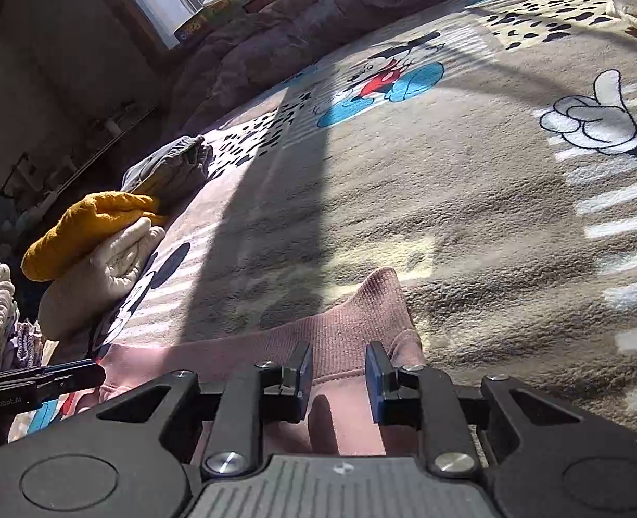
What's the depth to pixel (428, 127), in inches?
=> 12.3 inches
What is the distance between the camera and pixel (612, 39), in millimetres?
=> 256 millimetres
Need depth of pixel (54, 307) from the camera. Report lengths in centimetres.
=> 46.2 centimetres
